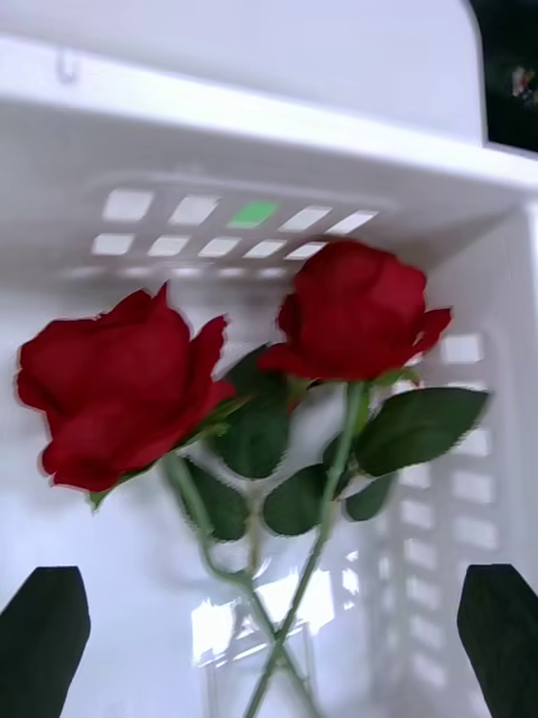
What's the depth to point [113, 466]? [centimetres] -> about 16.1 centimetres
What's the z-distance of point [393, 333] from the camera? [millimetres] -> about 202 millimetres
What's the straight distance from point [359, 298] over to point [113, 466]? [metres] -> about 0.124 metres
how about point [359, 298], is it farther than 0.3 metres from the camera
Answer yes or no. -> no
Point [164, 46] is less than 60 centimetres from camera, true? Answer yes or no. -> yes
